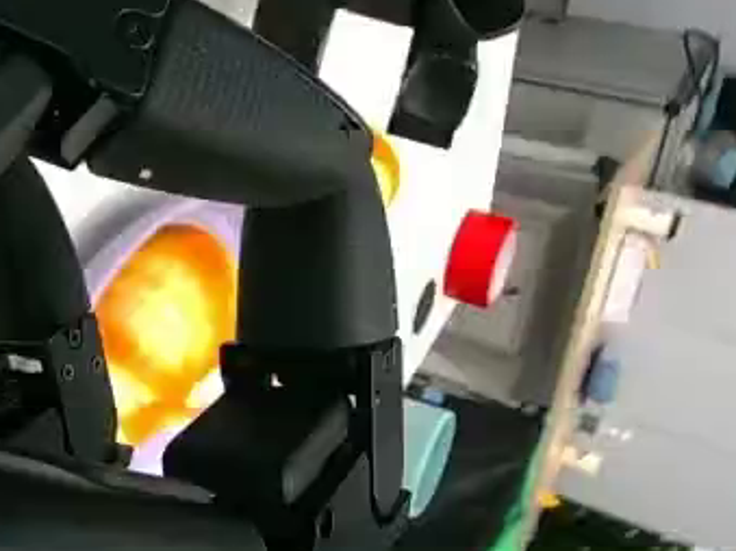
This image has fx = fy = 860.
Query: Find the depth of the bun at (159,324). [meters]
Result: about 0.32 m
Query: camera to the spot at pixel (585,161) distance pls
[meters]
Result: about 2.13 m
Query: How far back from the spot at pixel (517,332) is the spot at pixel (726,157) along the optical axis? [meters]
Result: about 0.34 m
Query: Next, the distance between the spot at pixel (700,439) and the bun at (159,324). [meters]
Result: about 2.29 m
